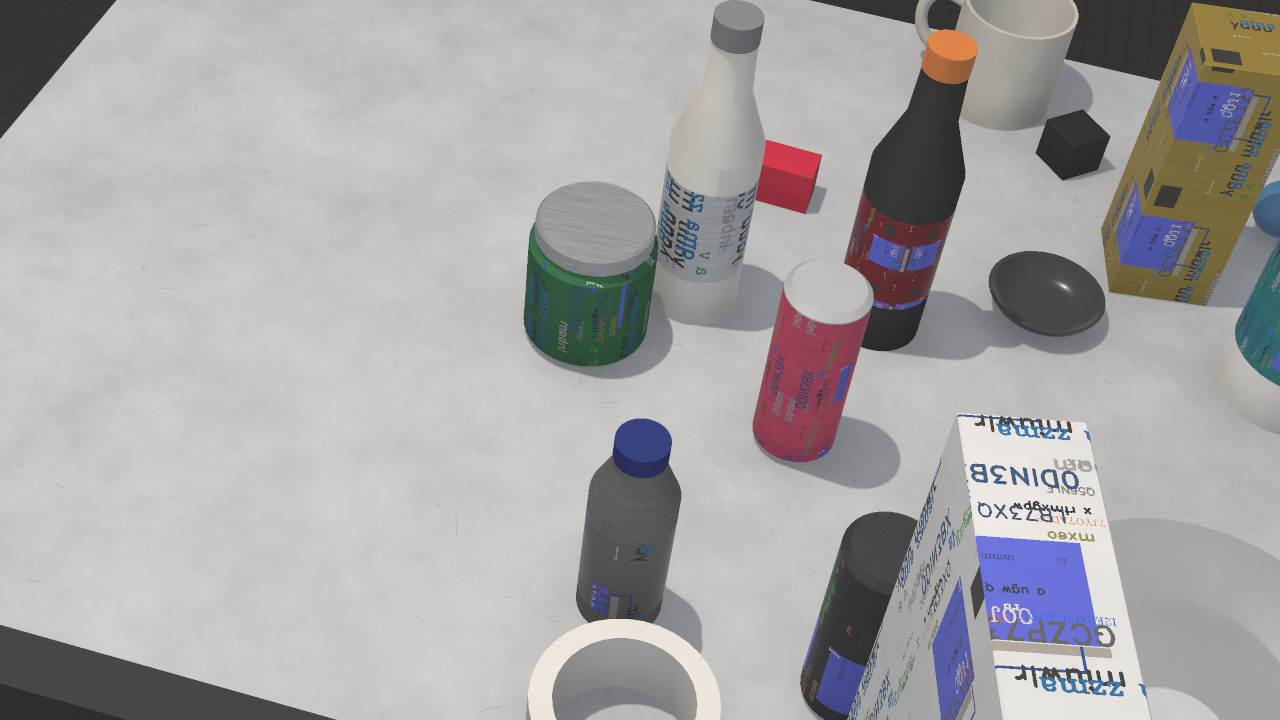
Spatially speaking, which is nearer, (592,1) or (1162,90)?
(1162,90)

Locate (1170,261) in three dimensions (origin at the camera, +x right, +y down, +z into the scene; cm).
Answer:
(36.9, -6.9, 117.5)

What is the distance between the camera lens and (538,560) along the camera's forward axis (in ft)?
3.259

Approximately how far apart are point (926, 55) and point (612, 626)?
381 mm

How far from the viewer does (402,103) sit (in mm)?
1268

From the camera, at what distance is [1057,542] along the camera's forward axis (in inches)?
25.61

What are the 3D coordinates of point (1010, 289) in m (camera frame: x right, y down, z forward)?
(0.261, -0.050, 1.187)

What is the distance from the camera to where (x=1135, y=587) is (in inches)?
39.97

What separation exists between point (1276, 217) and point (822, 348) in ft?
1.476

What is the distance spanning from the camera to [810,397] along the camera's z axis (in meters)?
1.014

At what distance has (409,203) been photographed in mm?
1194

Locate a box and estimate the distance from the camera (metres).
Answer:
[1197,158], 1.109 metres

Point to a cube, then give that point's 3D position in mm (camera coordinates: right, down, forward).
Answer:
(1072, 144), at (323, -161, 1260)

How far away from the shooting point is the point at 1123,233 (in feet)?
3.891

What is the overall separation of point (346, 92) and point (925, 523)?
2.281 feet

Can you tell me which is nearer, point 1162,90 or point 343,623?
point 343,623

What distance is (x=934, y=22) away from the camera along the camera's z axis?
2712 mm

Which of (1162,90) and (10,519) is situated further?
(1162,90)

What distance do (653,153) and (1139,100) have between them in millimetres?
411
